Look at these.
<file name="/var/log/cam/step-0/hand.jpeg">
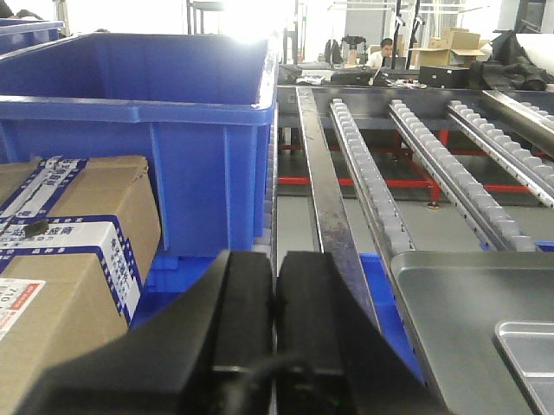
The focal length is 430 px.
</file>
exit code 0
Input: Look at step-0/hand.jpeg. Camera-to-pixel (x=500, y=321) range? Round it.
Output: 39 centimeters
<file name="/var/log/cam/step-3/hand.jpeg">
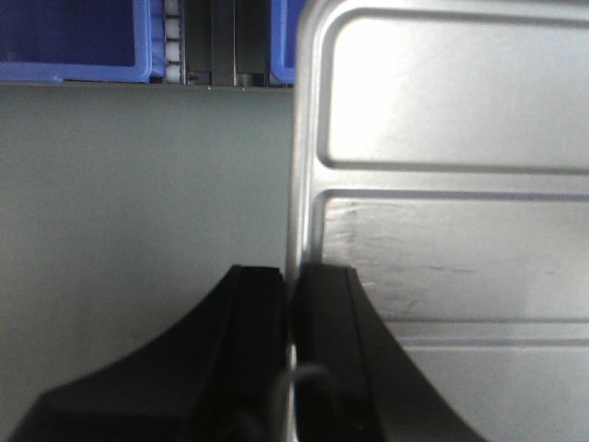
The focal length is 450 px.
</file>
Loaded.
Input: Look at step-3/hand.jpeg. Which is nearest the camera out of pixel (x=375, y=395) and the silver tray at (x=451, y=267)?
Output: pixel (x=375, y=395)
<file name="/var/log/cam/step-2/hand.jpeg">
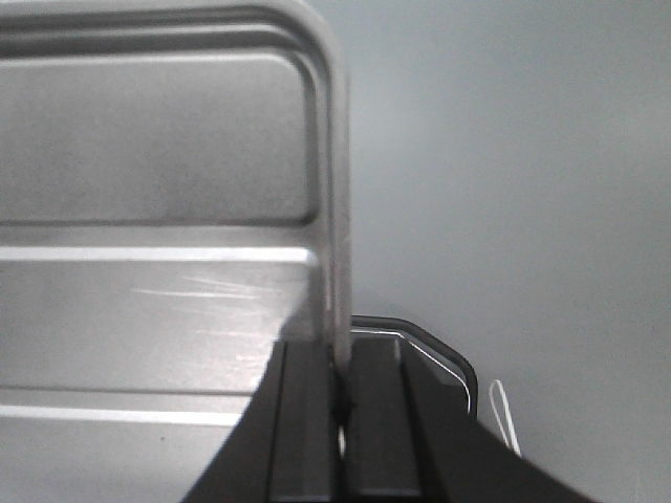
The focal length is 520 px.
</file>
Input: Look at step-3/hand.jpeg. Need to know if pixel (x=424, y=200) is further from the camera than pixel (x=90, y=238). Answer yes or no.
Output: no
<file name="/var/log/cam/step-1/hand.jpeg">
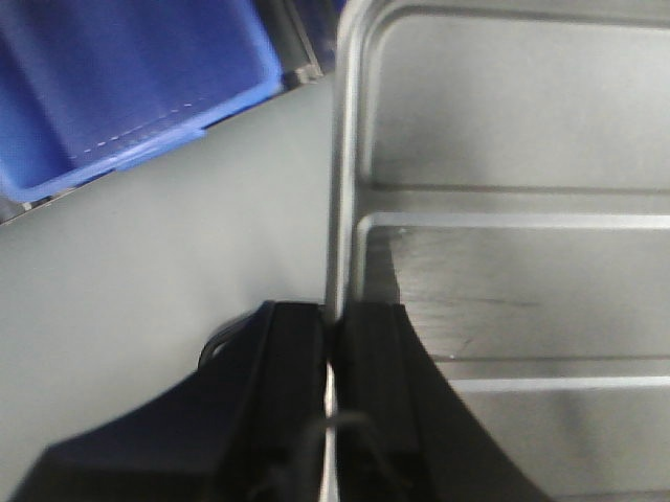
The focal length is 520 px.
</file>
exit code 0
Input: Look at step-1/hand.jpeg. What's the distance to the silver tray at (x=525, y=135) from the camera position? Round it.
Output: 12 centimeters
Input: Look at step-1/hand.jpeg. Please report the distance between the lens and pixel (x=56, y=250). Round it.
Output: 89 centimeters
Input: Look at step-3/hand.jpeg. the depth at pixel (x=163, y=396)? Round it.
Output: 6 centimeters
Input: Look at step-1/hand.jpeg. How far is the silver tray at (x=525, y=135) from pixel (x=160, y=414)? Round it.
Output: 10 centimeters
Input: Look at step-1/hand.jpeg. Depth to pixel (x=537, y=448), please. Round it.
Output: 15 centimeters
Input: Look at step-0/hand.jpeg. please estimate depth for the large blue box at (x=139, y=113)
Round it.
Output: 35 centimeters
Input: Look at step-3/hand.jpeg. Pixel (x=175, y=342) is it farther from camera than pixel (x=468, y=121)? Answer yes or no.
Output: no
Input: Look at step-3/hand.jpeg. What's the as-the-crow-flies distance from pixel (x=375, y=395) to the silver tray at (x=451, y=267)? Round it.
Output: 8 centimeters
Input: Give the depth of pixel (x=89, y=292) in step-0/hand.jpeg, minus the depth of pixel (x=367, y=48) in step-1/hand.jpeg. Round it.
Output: 15 centimeters
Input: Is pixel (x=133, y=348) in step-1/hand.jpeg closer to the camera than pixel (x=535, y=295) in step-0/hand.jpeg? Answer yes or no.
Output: no
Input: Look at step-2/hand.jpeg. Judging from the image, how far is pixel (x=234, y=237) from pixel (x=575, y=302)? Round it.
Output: 96 centimeters
